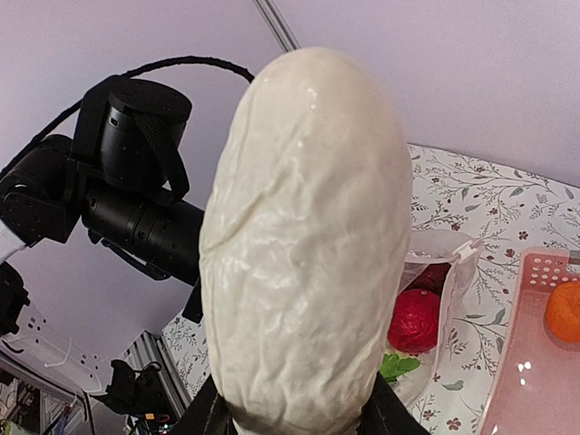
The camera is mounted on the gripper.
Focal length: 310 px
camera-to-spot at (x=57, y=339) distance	13 inches
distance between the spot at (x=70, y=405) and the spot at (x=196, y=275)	32 inches
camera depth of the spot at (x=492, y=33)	13 inches
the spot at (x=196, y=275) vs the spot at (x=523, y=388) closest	the spot at (x=196, y=275)
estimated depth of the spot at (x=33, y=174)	6 inches
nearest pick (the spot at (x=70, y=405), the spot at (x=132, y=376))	the spot at (x=132, y=376)
